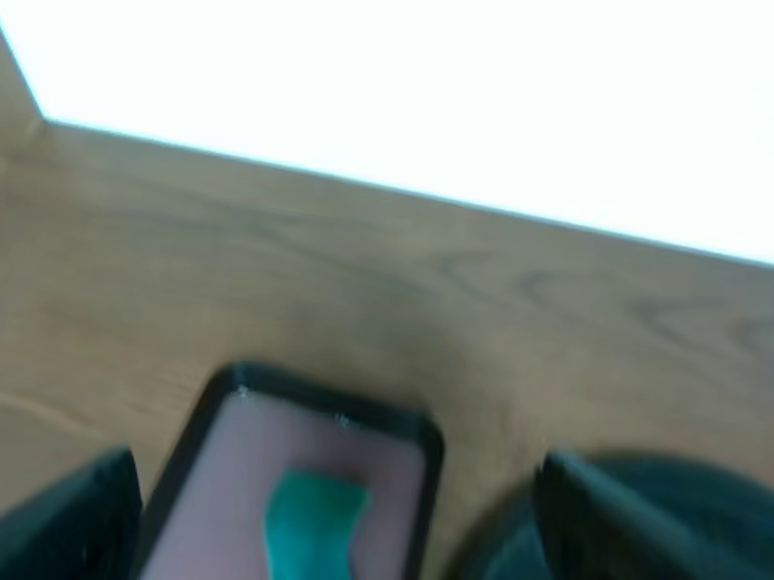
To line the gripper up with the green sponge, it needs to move 1.3 centimeters left.
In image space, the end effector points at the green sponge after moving down.
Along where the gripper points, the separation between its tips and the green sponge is 18.7 centimeters.
